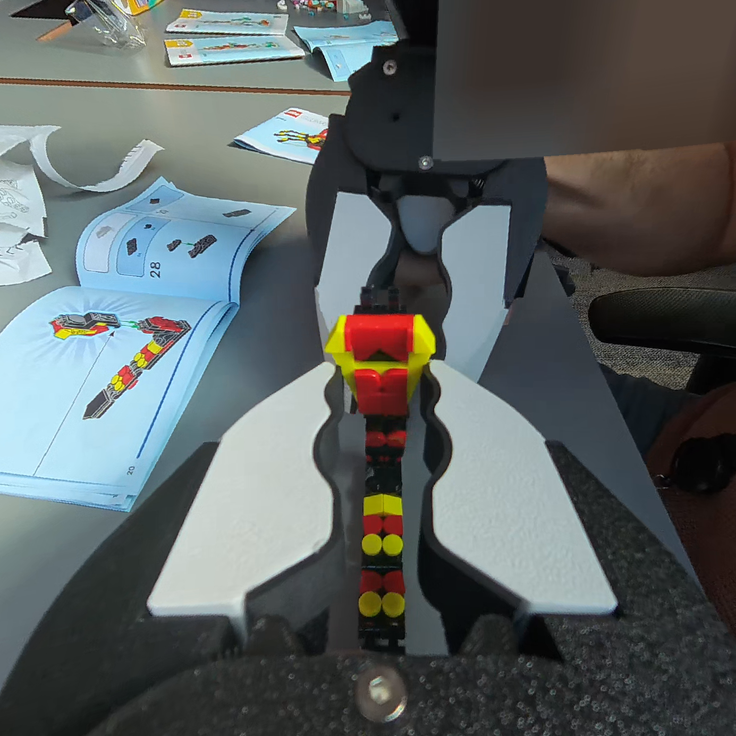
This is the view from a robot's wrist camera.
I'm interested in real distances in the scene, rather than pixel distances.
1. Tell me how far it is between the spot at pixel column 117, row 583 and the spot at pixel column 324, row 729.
About 3.9 cm.
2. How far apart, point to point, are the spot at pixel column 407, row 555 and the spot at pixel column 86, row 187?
About 38.7 cm.
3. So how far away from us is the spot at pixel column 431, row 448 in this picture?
About 10.4 cm.
